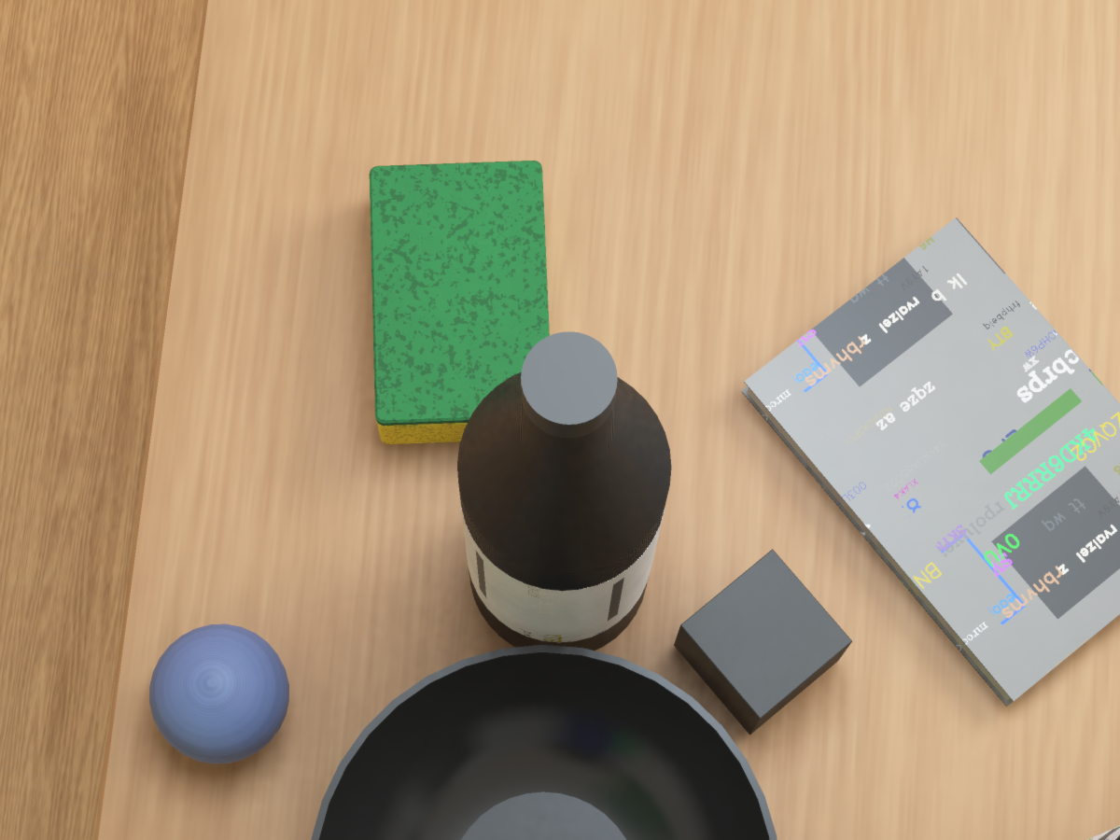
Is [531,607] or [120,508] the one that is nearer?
[531,607]

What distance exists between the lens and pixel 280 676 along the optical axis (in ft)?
3.352

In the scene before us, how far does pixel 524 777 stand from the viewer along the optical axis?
1.047 metres

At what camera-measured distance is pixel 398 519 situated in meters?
1.079

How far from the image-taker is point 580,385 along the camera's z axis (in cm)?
78.2

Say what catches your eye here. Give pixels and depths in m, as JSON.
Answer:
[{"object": "bottle", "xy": [562, 497], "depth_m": 0.851}, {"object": "ball", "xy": [219, 693], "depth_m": 1.002}]

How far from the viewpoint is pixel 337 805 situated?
1004 millimetres

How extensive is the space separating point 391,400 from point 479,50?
0.181m

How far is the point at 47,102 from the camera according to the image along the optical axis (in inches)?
69.64

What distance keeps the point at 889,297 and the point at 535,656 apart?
22.5cm

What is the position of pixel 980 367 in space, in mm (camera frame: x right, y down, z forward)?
(180, -23, 1082)

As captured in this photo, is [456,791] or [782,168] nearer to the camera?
[456,791]

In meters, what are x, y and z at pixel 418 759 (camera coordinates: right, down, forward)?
(-0.058, 0.139, 1.031)

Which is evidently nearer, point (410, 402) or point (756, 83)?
point (410, 402)

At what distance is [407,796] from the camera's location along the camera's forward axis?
1.032 meters

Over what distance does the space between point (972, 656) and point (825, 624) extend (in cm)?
8.0

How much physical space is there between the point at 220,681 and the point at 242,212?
0.737 feet

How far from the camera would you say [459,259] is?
1.068m
